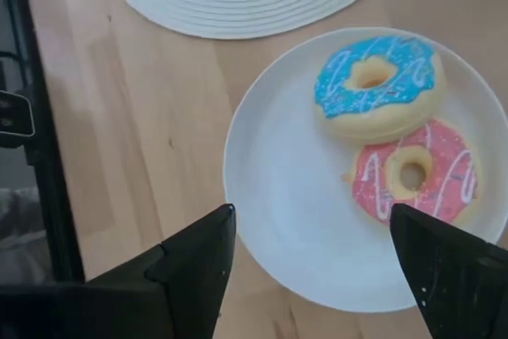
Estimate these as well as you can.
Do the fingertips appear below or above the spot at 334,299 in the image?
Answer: In the image, the fingertips are above the spot at 334,299.
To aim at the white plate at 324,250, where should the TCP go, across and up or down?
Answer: Roughly 14 millimeters right and 80 millimeters down.
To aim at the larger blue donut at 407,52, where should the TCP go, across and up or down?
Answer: Roughly 60 millimeters right and 58 millimeters up.
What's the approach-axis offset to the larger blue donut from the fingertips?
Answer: Approximately 103 millimeters.
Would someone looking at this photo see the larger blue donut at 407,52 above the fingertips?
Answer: Yes.
